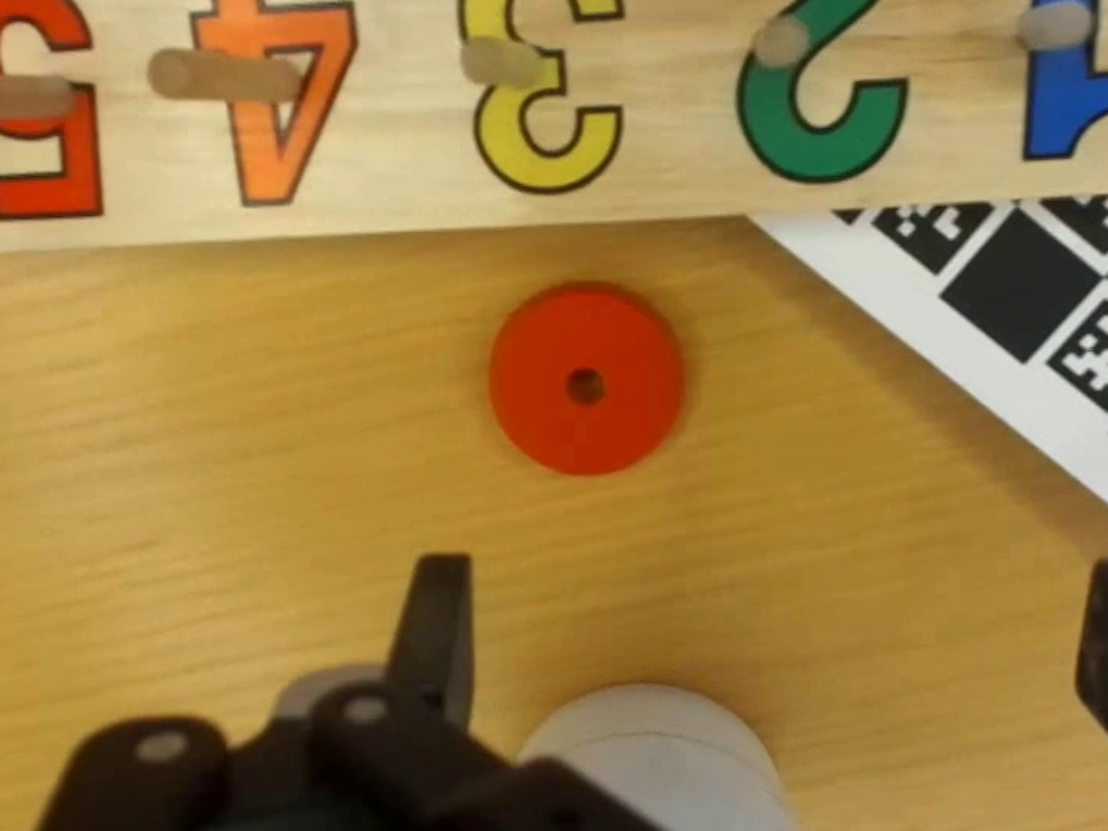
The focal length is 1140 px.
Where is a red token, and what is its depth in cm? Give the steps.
Position in the image: (584, 347)
Endpoints: (487, 378), (687, 378)
Size in pixels = 687 - 487 = 200 px
Real size: about 3.7 cm
Depth = focal length * real size / size in pixels = 1140 * 3.7 / 200 = 21.1 cm
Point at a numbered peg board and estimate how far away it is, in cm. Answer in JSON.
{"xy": [657, 61], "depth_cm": 18.4}
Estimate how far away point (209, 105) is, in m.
0.195
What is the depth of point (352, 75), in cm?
19.0
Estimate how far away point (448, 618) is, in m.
0.135
